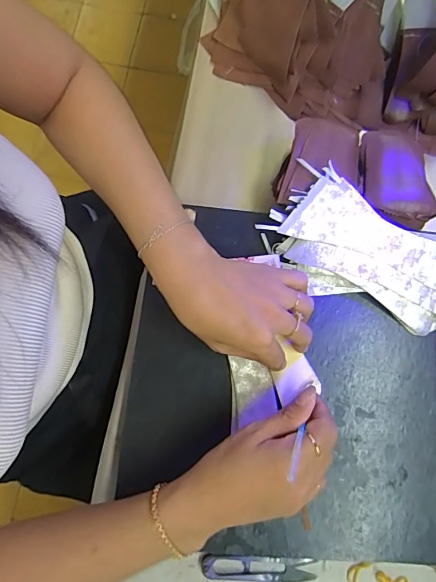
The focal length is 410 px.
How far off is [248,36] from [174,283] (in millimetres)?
312

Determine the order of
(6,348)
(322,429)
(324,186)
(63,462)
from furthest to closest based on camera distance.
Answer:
(63,462) → (324,186) → (322,429) → (6,348)

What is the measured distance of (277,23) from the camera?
0.412 meters

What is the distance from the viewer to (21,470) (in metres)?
0.462

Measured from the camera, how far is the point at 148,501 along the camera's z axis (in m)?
0.324

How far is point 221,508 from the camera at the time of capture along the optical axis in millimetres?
310

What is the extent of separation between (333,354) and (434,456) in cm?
12.5

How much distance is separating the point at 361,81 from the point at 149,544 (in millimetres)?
471

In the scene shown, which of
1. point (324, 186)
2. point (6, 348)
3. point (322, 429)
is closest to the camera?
point (6, 348)

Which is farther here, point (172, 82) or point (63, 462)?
point (172, 82)

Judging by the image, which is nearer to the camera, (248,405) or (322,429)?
(322,429)

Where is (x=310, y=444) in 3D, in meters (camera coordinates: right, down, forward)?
(0.067, 0.109, 0.301)

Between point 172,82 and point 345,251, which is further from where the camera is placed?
point 172,82

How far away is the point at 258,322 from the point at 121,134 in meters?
0.191

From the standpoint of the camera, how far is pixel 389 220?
0.365 m

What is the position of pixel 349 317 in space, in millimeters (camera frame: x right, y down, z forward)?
(128, 25, 392)

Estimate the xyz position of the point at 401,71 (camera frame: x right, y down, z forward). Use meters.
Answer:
(0.199, -0.238, 0.417)

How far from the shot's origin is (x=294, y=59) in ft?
1.370

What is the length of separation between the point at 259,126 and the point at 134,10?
1.171m

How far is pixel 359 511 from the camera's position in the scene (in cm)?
36.8

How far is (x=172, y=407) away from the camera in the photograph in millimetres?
390

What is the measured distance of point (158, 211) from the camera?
322mm

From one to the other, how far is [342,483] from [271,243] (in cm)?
22.5
